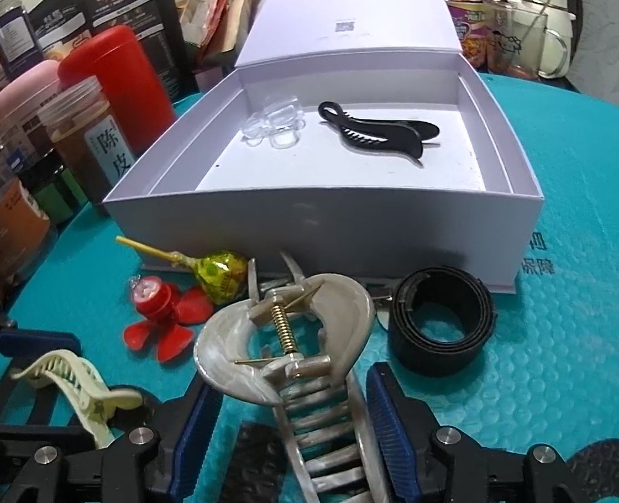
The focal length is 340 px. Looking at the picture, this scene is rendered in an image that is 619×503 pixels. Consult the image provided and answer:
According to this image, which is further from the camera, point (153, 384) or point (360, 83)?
point (360, 83)

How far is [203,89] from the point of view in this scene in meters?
0.425

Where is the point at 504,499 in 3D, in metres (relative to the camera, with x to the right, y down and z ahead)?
(0.052, 0.062, 0.059)

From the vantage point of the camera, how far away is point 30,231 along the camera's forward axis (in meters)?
0.233

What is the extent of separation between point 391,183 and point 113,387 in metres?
0.206

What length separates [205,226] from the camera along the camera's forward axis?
6.46 inches

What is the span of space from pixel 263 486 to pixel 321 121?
28.2 centimetres

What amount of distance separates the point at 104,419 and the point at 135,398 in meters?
0.024

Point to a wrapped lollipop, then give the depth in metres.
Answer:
[219, 275], 0.158 metres

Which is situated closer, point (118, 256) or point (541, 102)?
point (118, 256)

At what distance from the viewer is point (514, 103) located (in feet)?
0.901

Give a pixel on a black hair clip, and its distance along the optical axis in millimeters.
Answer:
[379, 131], 234 millimeters

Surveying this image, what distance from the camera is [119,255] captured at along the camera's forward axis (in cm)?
22.3

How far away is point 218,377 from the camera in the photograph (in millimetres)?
91

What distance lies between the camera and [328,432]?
0.110 meters

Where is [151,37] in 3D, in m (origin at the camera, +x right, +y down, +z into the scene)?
(-0.199, -0.285, 0.345)

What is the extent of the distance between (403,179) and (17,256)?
0.327 metres

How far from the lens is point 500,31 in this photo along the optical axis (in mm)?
301

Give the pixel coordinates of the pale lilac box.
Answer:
(319, 228)

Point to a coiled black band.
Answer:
(439, 321)

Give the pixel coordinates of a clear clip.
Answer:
[274,131]

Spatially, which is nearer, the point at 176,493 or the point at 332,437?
the point at 176,493
